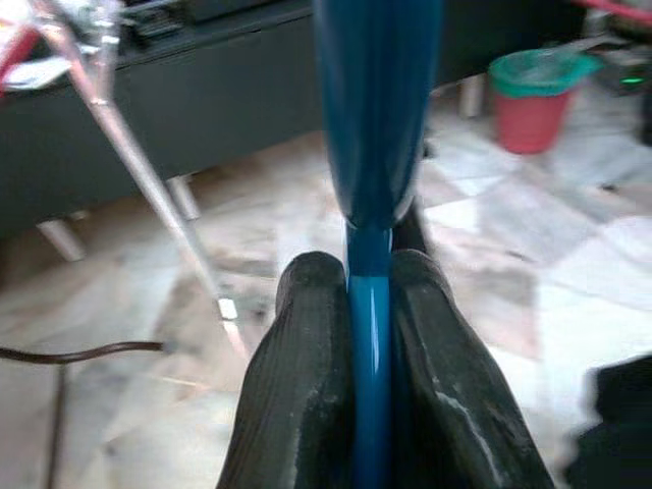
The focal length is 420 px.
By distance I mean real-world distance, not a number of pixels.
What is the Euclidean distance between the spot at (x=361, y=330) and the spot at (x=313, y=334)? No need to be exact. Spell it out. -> Thirteen millimetres
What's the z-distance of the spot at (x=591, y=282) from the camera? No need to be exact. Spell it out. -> One thousand five millimetres
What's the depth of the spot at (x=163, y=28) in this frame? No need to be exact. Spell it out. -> One thousand seventy-two millimetres
